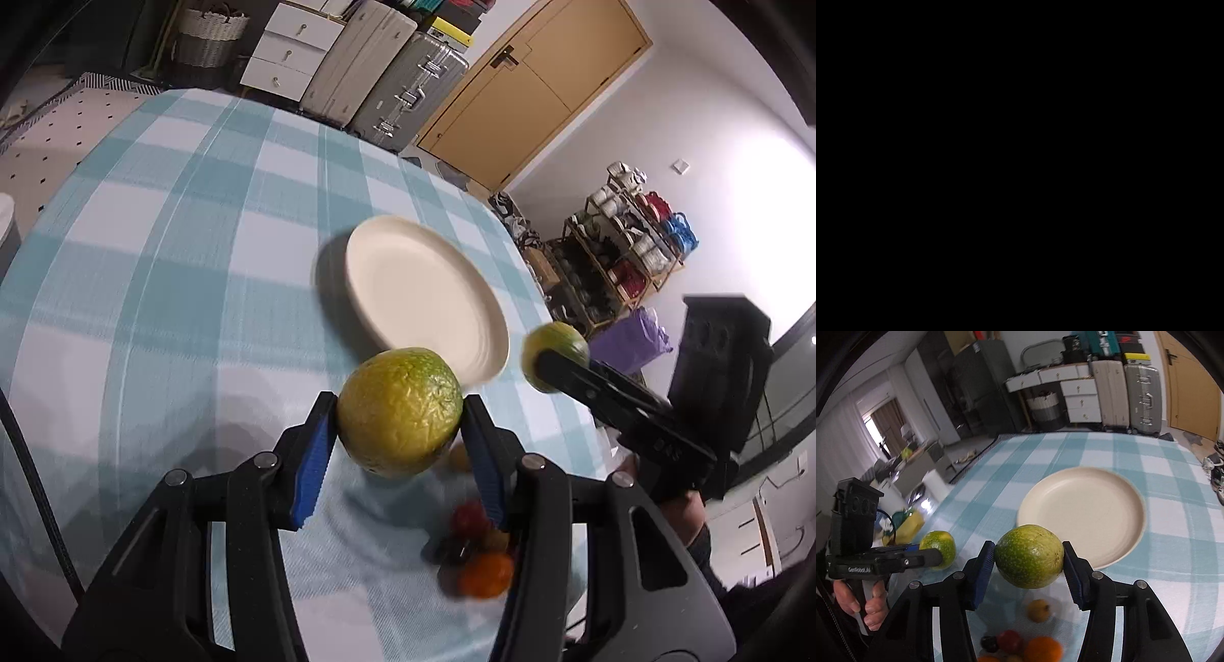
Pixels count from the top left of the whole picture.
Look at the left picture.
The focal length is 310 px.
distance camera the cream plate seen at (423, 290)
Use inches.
About 13.8 inches.
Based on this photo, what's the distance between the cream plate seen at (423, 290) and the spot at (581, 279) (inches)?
About 76.6 inches.
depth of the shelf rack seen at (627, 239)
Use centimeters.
About 149.5 centimeters.
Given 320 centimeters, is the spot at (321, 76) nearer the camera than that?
Yes.
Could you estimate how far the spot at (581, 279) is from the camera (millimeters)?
About 1860 millimeters.
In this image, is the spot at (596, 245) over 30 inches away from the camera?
Yes.
